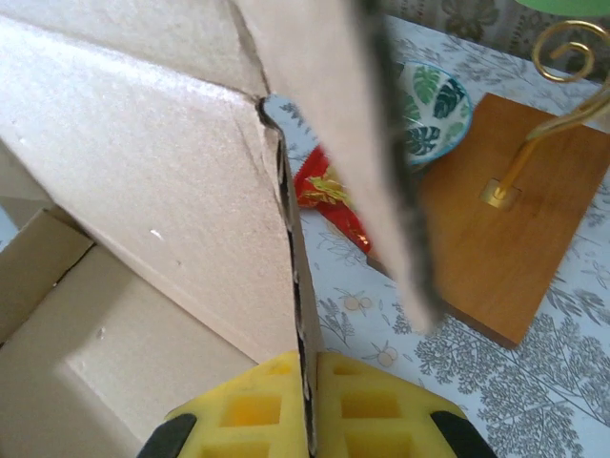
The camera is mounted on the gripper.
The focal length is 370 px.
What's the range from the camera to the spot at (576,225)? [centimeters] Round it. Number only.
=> 28
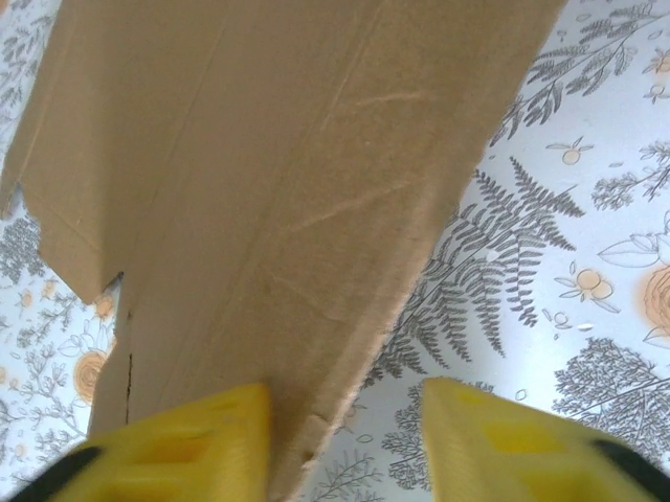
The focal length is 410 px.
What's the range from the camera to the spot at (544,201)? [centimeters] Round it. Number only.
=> 22
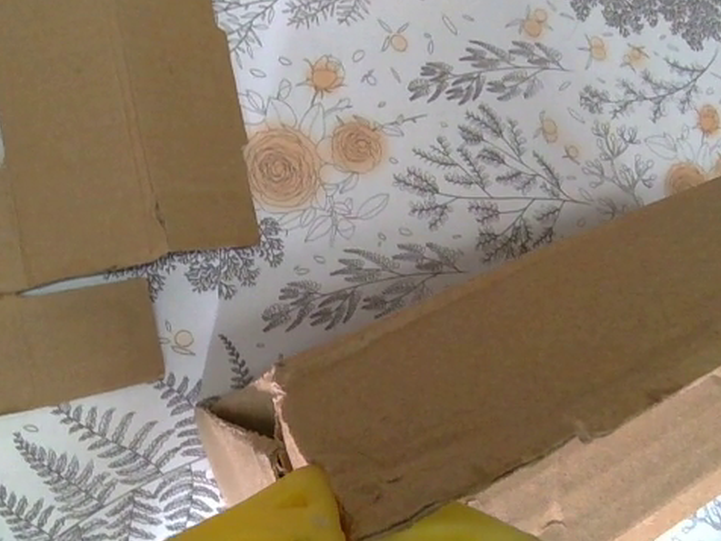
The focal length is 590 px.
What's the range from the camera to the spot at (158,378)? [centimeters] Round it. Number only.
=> 24
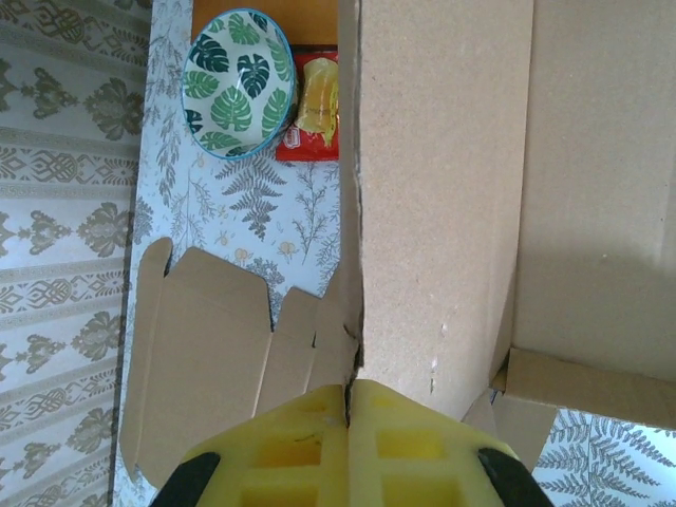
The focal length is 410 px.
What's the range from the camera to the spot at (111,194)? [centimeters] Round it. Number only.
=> 49
